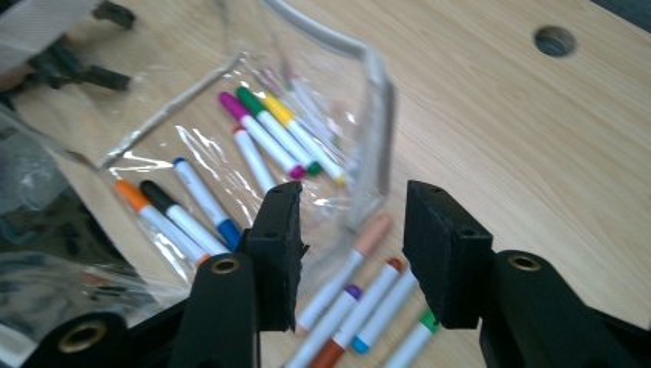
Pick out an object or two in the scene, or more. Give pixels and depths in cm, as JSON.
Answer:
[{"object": "loose markers", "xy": [361, 307], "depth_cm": 28.5}]

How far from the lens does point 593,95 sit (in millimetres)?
370

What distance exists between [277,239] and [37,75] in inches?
18.68

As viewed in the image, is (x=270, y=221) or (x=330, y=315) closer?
(x=270, y=221)

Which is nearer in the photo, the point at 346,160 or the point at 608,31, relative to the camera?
the point at 346,160

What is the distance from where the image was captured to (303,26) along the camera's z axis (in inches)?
5.89

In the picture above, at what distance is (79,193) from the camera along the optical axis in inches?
13.51

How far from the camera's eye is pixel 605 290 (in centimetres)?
29.7

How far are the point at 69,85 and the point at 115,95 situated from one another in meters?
0.06

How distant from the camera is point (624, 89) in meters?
0.37

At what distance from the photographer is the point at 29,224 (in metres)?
0.37

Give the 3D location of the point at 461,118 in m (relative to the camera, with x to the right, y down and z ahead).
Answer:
(0.149, -0.071, 0.363)

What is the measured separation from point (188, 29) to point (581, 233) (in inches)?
19.43

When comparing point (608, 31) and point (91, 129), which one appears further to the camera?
point (608, 31)

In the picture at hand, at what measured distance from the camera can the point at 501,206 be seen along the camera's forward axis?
32.7cm

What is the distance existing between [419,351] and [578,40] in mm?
403

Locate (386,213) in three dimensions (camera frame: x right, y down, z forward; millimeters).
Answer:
(58, 28, 316)

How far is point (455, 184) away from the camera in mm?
337
